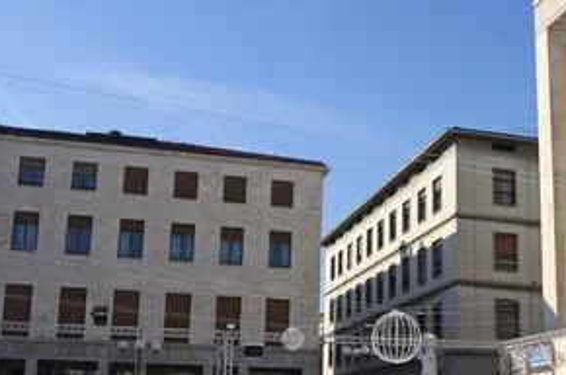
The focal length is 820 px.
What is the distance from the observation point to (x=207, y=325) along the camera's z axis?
4113cm

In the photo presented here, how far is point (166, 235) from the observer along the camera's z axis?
42621 mm

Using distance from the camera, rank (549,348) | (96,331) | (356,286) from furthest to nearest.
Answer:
1. (356,286)
2. (96,331)
3. (549,348)

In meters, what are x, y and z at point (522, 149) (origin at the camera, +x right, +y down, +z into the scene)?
(13.96, -2.26, 46.90)

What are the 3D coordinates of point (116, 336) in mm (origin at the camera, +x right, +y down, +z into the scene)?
(-7999, 7272, 40631)

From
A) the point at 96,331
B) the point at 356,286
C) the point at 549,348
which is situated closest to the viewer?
the point at 549,348

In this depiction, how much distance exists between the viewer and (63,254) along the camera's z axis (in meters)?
41.8

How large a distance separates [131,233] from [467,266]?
1777cm

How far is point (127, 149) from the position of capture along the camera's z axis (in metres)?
43.6

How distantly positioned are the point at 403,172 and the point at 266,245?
1355 cm

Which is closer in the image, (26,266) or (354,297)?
(26,266)

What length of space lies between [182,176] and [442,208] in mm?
14676

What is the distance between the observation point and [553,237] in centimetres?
3653

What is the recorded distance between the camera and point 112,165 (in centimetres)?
4366

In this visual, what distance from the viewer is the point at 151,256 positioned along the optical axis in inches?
1657

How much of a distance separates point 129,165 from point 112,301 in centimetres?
719

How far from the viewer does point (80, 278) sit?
41.4m

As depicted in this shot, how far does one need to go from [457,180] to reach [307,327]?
39.1ft

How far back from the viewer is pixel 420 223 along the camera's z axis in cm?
5007

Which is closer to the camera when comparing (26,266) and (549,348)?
(549,348)

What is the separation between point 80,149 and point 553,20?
2460 cm

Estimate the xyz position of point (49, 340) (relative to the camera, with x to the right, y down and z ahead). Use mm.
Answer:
(-10965, 7329, 40229)

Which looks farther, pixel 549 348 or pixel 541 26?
pixel 541 26
